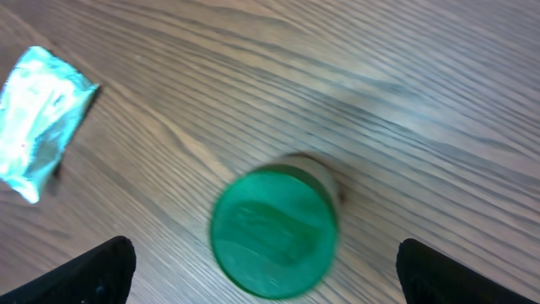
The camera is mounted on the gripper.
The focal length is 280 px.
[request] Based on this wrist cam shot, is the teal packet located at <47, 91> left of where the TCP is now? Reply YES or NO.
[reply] YES.
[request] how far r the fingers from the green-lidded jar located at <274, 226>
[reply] It measures 3.8 centimeters.
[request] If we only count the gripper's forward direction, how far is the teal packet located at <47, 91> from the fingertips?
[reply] Still 17.5 centimeters.
